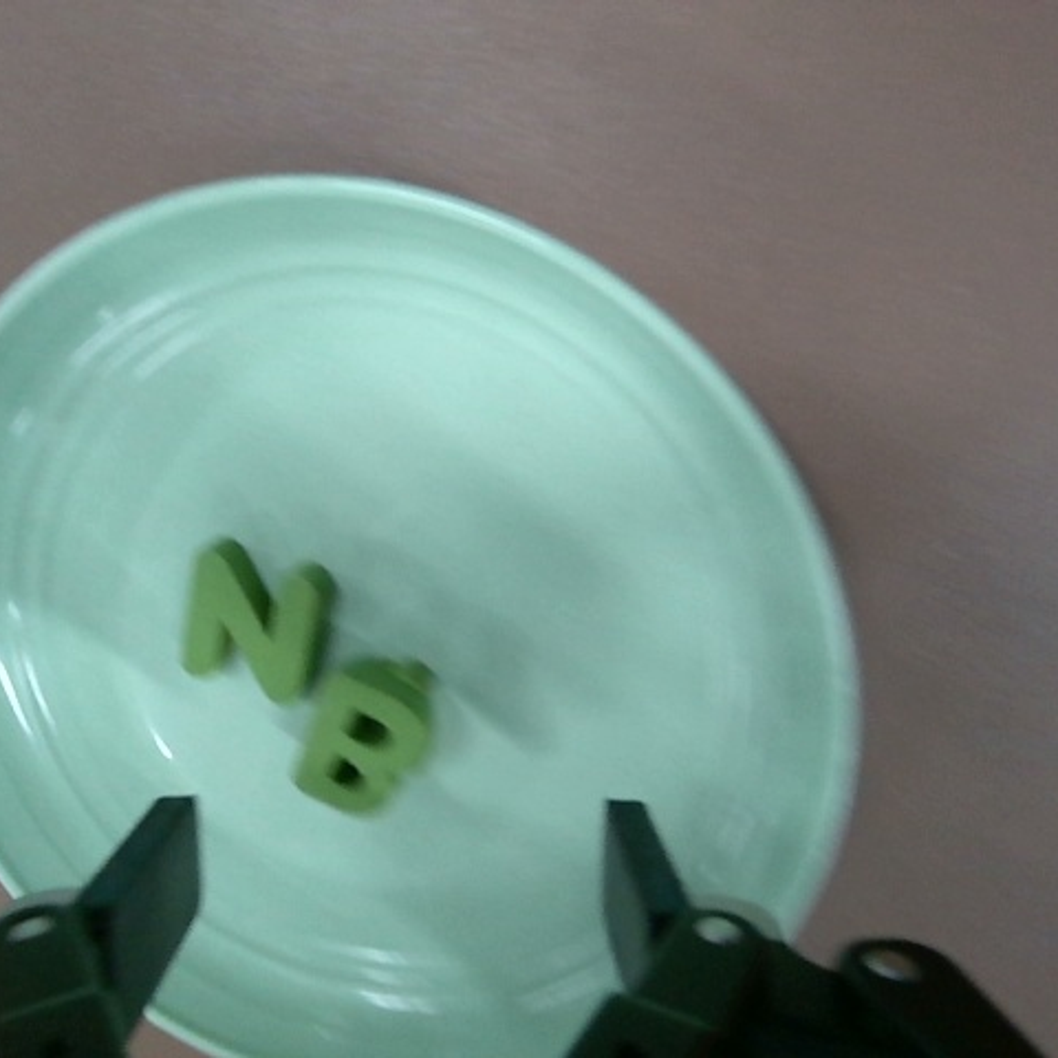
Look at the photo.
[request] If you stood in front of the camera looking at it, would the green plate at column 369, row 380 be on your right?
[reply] Yes
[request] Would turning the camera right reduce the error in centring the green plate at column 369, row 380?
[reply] No
